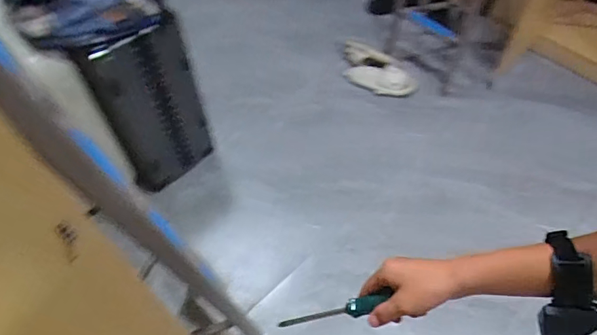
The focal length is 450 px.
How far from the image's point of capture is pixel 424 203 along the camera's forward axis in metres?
1.49

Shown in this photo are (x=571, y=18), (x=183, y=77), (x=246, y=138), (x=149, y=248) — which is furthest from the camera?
(x=571, y=18)

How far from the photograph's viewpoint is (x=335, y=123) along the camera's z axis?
1.69 meters

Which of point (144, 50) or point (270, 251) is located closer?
point (144, 50)

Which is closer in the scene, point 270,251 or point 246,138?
point 270,251

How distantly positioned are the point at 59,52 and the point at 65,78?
7.1 cm

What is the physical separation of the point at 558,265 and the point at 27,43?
3.895 feet

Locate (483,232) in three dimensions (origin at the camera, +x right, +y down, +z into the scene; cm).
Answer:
(61.6, 21.7, 144.2)

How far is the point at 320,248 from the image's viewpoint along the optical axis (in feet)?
4.70

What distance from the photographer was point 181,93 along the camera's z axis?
1.33 meters

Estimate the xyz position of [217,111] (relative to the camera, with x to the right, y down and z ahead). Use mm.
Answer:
(-296, -207, 1669)

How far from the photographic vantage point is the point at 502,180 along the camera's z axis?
4.945 feet

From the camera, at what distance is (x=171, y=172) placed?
59.37 inches

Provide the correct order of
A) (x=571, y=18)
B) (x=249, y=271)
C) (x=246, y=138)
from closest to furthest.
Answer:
1. (x=249, y=271)
2. (x=246, y=138)
3. (x=571, y=18)

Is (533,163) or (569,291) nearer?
(569,291)

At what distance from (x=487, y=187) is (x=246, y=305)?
0.89 meters

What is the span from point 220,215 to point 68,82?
58.9 cm

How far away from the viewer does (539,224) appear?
1418 millimetres

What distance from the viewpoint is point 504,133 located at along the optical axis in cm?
164.1

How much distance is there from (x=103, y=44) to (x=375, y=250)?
0.96m

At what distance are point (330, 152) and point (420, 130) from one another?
13.87 inches

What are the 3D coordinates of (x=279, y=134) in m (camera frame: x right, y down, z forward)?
(-0.069, -0.124, 1.680)

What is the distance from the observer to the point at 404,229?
1452mm
